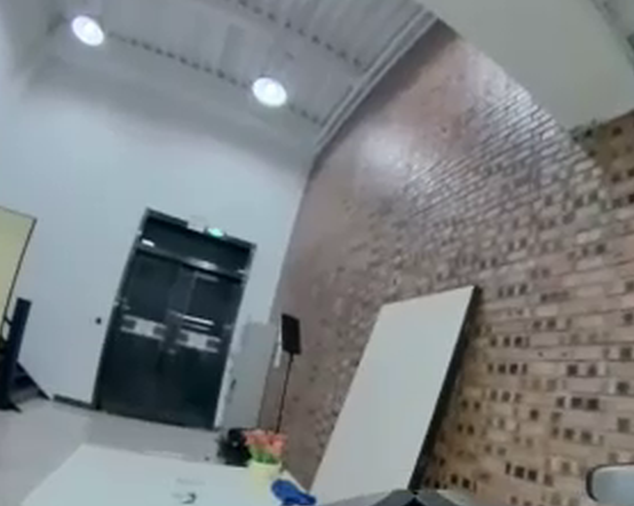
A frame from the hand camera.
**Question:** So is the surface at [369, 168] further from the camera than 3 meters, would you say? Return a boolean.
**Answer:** true

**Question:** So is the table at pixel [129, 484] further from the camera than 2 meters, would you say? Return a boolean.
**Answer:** false

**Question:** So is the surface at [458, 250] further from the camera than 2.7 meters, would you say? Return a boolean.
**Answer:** false

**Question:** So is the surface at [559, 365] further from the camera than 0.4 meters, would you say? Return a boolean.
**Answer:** true

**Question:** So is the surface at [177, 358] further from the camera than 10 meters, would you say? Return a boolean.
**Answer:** false

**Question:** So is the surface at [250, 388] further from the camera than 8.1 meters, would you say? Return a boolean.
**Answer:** false

